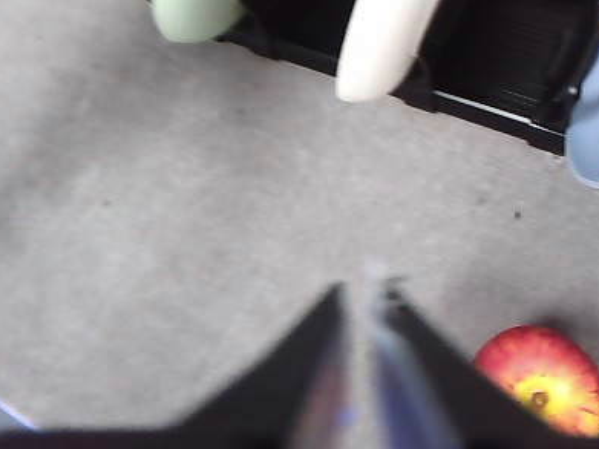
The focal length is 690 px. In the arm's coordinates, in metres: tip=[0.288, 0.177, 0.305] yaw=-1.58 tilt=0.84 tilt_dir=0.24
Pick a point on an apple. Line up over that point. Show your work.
Apple: at (541, 379)
Where the gripper would land: (496, 424)
Offset right in the picture ≈ 0.028 m
Offset up in the picture ≈ 0.014 m
Picture right, in the arm's axes = (cos(yaw), sin(yaw)) = (cos(-1.58), sin(-1.58)) = (-0.009, -1.000)
Picture up, in the arm's axes = (-sin(yaw), cos(yaw)) = (1.000, -0.009)
Move = offset right · picture right + offset up · picture up = 0.028 · (-0.009, -1.000) + 0.014 · (1.000, -0.009) = (0.014, -0.028) m
Goal = tip + move = (0.288, 0.177) + (0.014, -0.028) = (0.302, 0.149) m
Distance to move = √(0.014² + (-0.028)²) = 0.031 m
Lined up before moving (within 0.02 m)? 0.031 ≥ 0.02, so no
